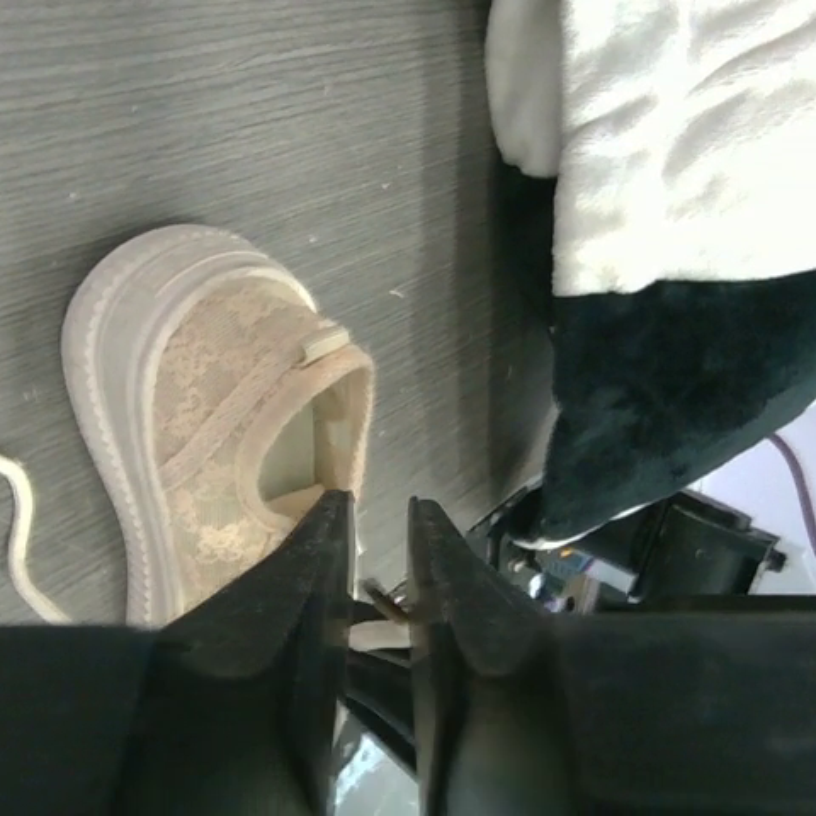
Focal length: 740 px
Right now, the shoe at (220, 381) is 2.9 inches from the gripper tips.
